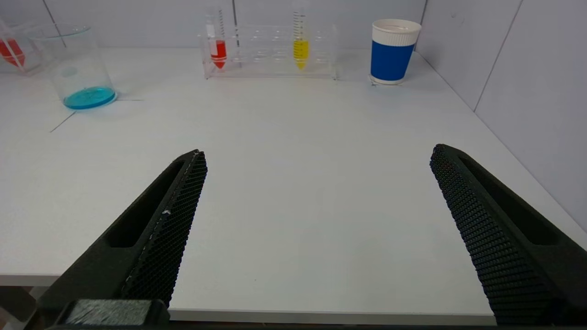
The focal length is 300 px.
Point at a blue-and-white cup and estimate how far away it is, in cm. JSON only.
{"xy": [396, 32], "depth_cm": 45.5}
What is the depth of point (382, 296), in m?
0.221
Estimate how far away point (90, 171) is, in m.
0.334
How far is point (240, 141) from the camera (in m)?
0.382
